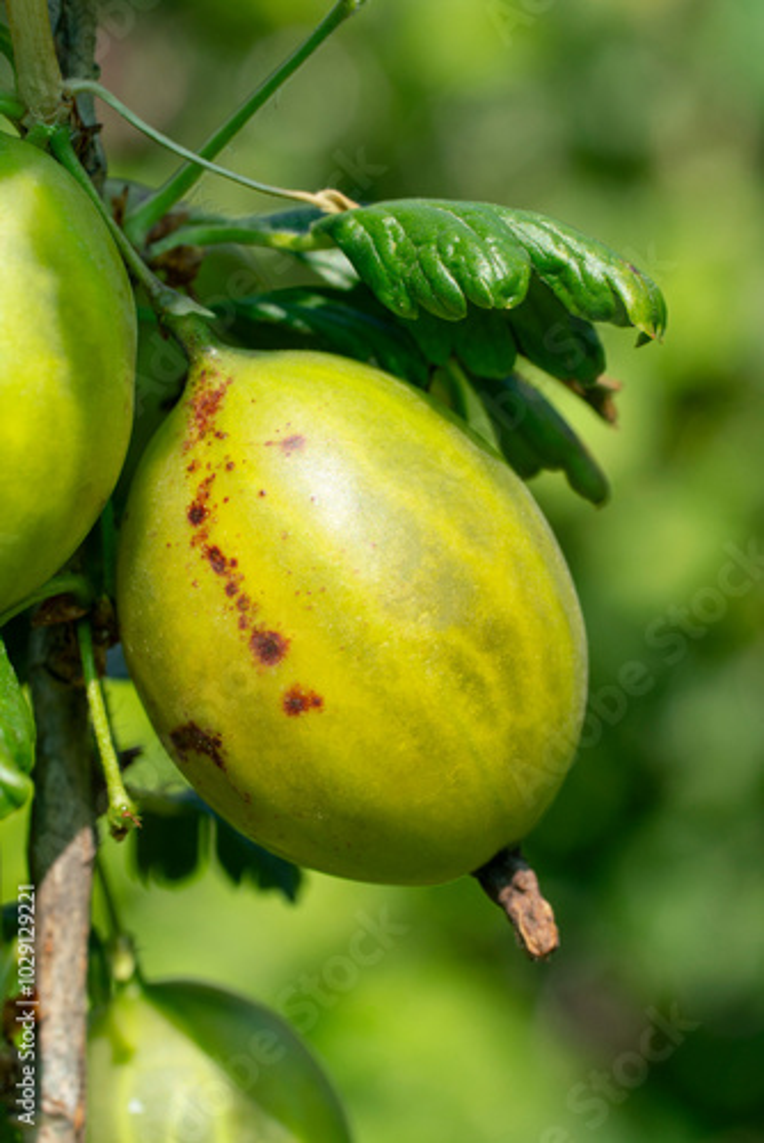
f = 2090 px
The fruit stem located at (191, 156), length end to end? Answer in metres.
0.015 metres.
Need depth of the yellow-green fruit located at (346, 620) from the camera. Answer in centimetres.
8.6 centimetres.
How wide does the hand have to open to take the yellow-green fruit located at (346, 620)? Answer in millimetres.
19 millimetres.
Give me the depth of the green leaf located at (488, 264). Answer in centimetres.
8.6 centimetres.
